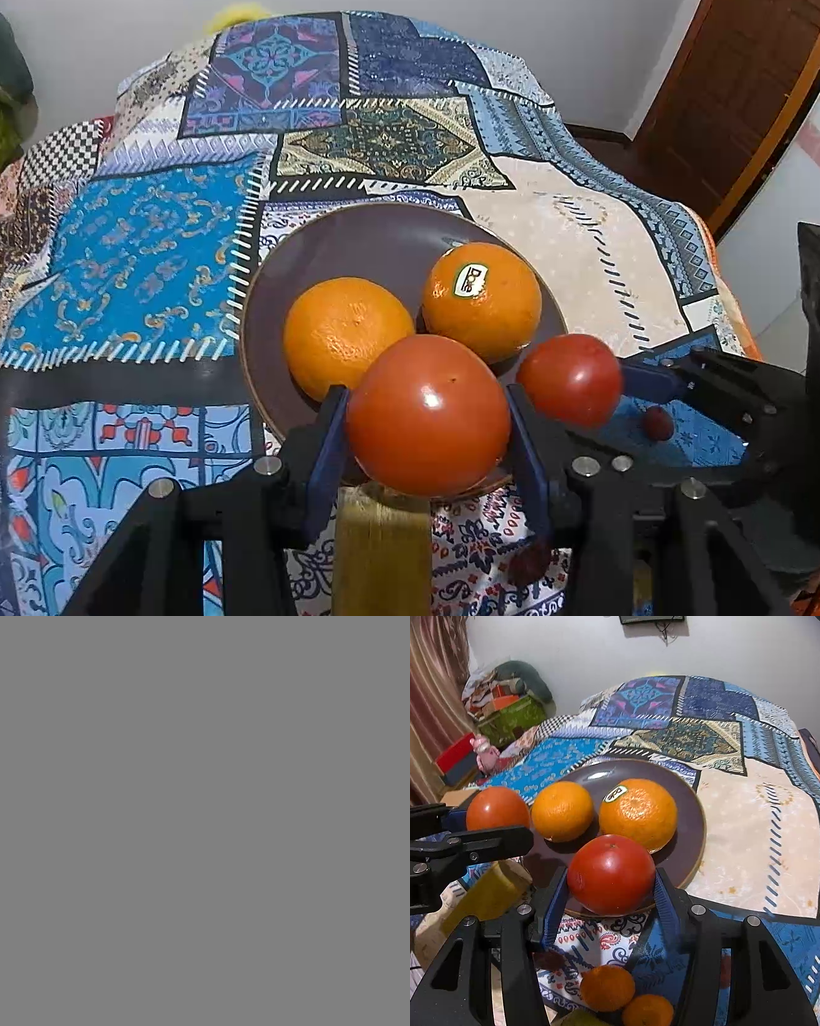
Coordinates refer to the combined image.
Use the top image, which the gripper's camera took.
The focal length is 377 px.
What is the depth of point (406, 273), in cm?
24.7
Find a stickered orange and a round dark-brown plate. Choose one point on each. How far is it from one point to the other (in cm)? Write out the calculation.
Stickered orange: pixel (483, 301), depth ≈ 18.6 cm
Round dark-brown plate: pixel (355, 246), depth ≈ 24.4 cm
Offset across the image ≈ 8.4 cm
Depth offset = 24.4 − 18.6 = 5.8 cm
Straight-line distance = √(offset across the image² + depth offset²) = √(8.4² + 5.8²) = 10.2 cm
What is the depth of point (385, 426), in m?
0.09
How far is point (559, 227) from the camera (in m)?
0.31
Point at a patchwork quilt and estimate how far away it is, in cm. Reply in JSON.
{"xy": [141, 271], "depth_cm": 20.4}
